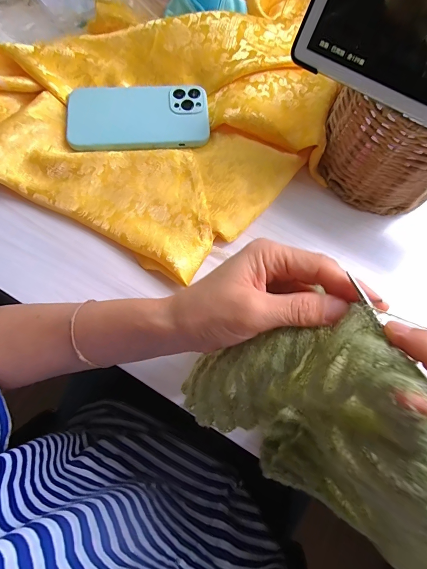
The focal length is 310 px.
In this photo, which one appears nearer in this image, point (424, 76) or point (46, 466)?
point (424, 76)

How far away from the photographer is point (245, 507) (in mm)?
406

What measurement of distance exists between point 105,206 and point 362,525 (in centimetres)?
35.7

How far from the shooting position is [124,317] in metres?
0.211

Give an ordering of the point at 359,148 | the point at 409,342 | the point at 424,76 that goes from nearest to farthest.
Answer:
the point at 409,342 < the point at 424,76 < the point at 359,148

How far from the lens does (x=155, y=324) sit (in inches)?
7.82

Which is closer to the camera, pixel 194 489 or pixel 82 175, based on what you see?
pixel 82 175

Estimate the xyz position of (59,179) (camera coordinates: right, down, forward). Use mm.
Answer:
(-168, -114, 332)

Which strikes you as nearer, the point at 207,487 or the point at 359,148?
the point at 359,148

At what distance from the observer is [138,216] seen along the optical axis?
12.64 inches

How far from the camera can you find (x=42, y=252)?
12.65 inches

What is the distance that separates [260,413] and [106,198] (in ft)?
0.851

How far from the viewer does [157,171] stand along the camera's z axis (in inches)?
13.36

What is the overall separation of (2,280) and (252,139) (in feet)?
1.022

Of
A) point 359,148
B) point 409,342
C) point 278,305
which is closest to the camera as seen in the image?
point 409,342

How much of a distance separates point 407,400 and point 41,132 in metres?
0.406

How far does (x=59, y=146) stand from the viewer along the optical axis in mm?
351

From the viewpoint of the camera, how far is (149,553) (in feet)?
1.002

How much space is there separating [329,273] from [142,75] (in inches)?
14.16

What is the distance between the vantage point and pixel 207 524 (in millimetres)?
378

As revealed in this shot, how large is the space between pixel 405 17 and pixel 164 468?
535 millimetres

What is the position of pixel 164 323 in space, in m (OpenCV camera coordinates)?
(-0.032, 0.025, 0.197)

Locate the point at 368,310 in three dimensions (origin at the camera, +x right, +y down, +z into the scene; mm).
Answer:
(81, 13, 160)
